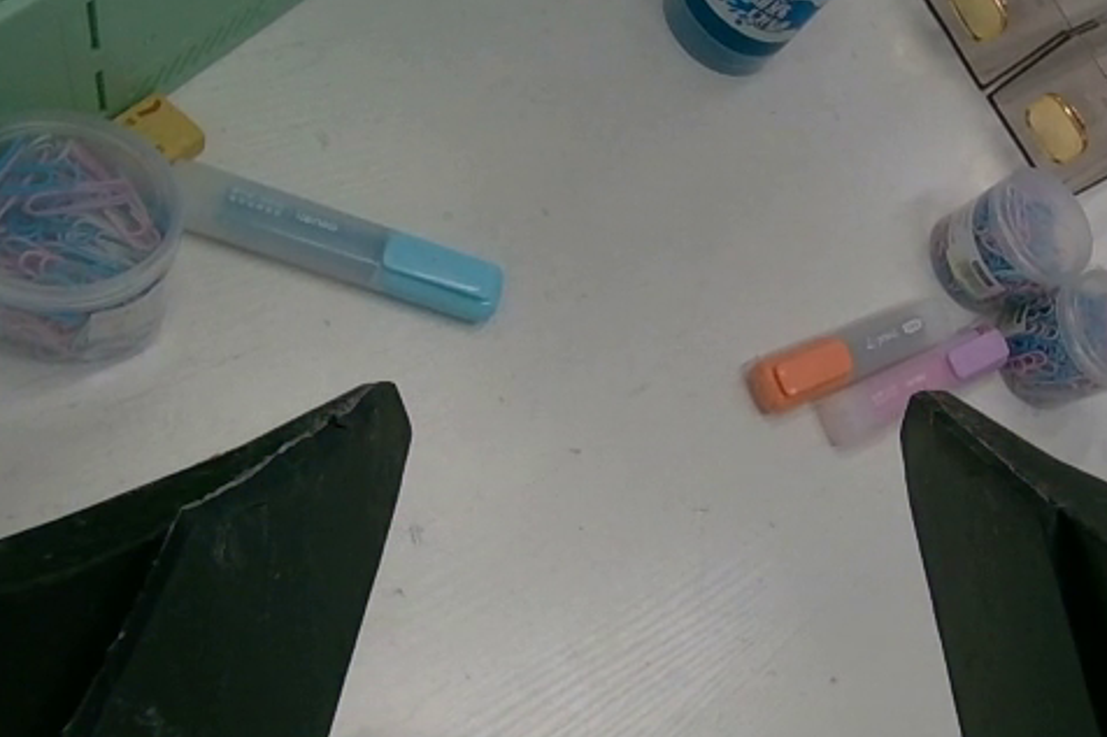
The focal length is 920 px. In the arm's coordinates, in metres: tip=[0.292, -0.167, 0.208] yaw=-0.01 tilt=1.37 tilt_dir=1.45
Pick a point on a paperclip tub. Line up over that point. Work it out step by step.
Paperclip tub: at (63, 233)
Where the gripper would land: (401, 579)
Offset right in the picture ≈ -0.115 m
Offset up in the picture ≈ 0.078 m
Picture right, in the arm's axes = (cos(yaw), sin(yaw)) = (cos(-0.01), sin(-0.01)) = (1.000, -0.010)
Picture up, in the arm's axes = (-sin(yaw), cos(yaw)) = (0.010, 1.000)
Move = offset right × picture right + offset up × picture up = -0.115 × (1.000, -0.010) + 0.078 × (0.010, 1.000) = (-0.114, 0.079) m
New position = tip + move = (0.292, -0.167) + (-0.114, 0.079) = (0.178, -0.088) m
Length of the move = √((-0.114)² + 0.079²) = 0.139 m
Lined up already (within 0.02 m)? 0.139 ≥ 0.02, so no
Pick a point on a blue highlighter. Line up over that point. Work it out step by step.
Blue highlighter: at (340, 238)
Where the gripper would land: (401, 579)
Offset right in the picture ≈ -0.040 m
Offset up in the picture ≈ 0.110 m
Picture right, in the arm's axes = (cos(yaw), sin(yaw)) = (cos(-0.01), sin(-0.01)) = (1.000, -0.010)
Picture up, in the arm's axes = (-sin(yaw), cos(yaw)) = (0.010, 1.000)
Move = offset right × picture right + offset up × picture up = -0.040 × (1.000, -0.010) + 0.110 × (0.010, 1.000) = (-0.039, 0.110) m
New position = tip + move = (0.292, -0.167) + (-0.039, 0.110) = (0.253, -0.057) m
Length of the move = √((-0.039)² + 0.110²) = 0.117 m
Lined up already (within 0.02 m)? 0.117 ≥ 0.02, so no
